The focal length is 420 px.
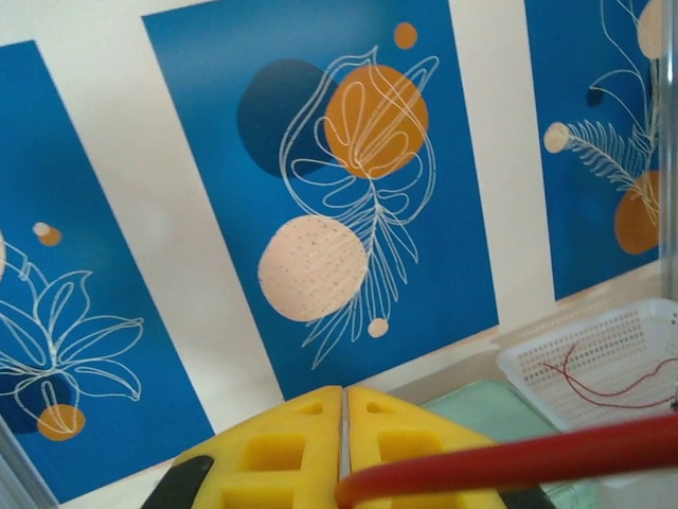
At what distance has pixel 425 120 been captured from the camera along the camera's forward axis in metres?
0.635

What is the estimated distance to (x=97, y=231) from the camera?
55.5 centimetres

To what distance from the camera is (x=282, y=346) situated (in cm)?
67.3

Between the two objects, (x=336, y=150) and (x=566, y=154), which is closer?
(x=336, y=150)

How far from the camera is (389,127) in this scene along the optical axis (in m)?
0.624

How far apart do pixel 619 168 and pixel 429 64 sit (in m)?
0.422

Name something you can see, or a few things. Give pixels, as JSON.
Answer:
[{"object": "thin red cable", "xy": [531, 456]}]

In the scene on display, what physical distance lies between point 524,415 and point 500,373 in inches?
7.27

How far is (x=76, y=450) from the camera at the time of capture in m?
0.626

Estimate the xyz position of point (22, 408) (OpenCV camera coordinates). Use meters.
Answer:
(-0.452, 0.221, 0.589)

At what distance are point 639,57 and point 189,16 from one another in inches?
28.58

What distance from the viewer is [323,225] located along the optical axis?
63.7 centimetres

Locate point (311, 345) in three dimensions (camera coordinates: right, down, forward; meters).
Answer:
(-0.046, 0.150, 0.686)

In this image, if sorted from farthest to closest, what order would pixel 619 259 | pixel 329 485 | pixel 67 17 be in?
1. pixel 619 259
2. pixel 67 17
3. pixel 329 485

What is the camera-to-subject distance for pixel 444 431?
7.0 centimetres

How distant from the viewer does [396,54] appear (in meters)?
0.598

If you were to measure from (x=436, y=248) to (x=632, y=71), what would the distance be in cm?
45.7
